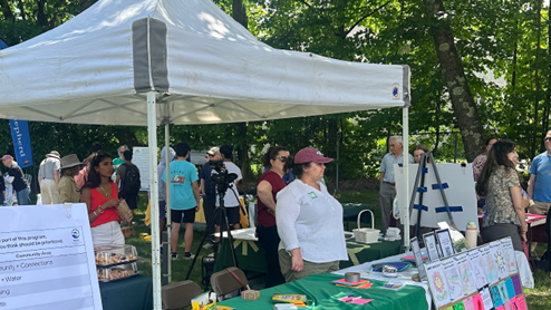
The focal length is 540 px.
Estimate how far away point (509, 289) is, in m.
3.935
